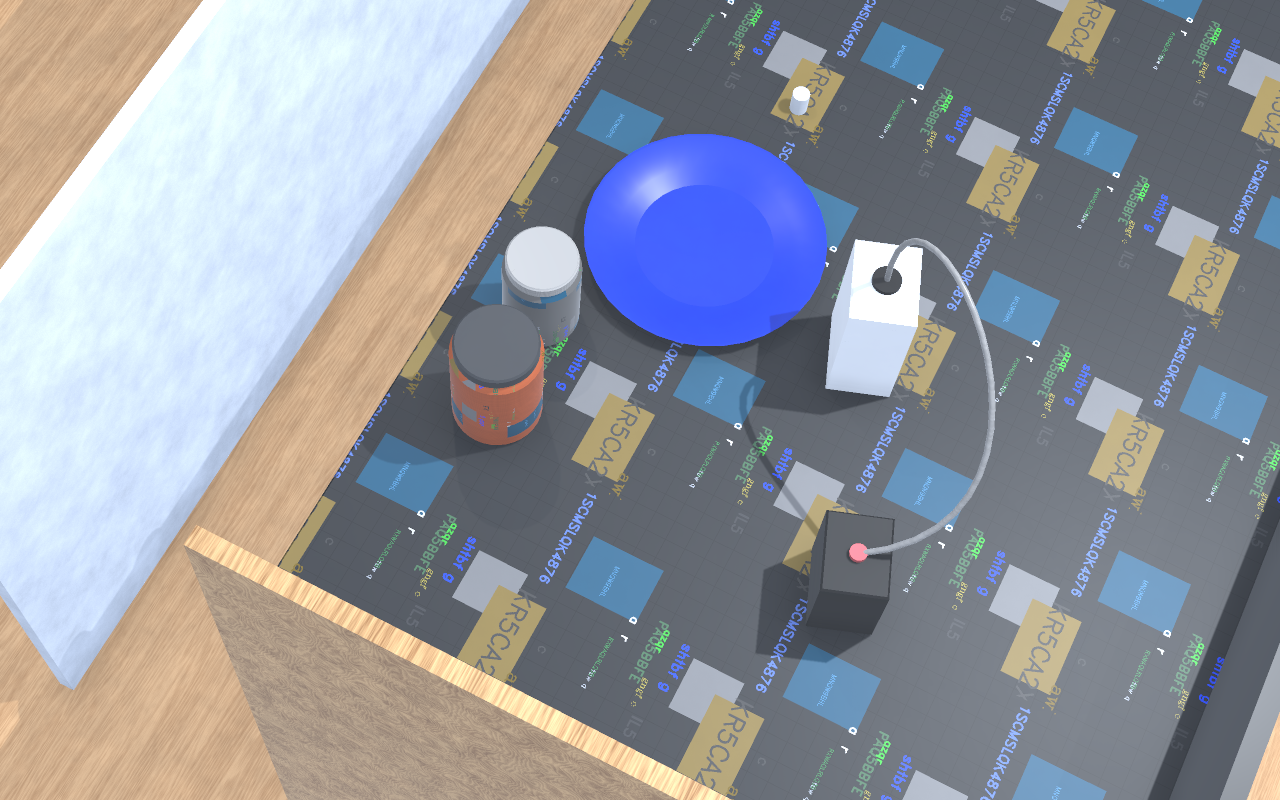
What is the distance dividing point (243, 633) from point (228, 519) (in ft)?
2.698

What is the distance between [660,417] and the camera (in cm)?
199.9

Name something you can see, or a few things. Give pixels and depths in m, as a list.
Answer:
- cylinder (799, 100): 2.136 m
- plate (705, 240): 2.084 m

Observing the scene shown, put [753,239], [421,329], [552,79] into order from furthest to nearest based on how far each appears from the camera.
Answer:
[552,79] > [421,329] > [753,239]

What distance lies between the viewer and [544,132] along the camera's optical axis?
290.9cm

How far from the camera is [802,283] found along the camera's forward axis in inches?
80.90

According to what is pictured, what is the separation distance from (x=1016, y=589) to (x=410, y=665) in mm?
630

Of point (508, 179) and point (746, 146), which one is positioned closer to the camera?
point (746, 146)

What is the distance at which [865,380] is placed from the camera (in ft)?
6.543

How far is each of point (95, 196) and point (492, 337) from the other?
42.6 cm

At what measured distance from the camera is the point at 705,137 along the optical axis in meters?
2.119

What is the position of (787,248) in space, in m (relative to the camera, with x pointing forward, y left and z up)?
(2.080, -0.153, 0.157)

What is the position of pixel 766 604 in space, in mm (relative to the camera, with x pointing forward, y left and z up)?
(1922, -121, -196)

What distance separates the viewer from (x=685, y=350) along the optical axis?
6.668ft

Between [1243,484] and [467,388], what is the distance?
2.563 ft

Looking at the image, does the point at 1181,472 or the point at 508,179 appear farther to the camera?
the point at 508,179

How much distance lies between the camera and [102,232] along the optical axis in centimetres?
200.4

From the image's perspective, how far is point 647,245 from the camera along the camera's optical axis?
2077mm
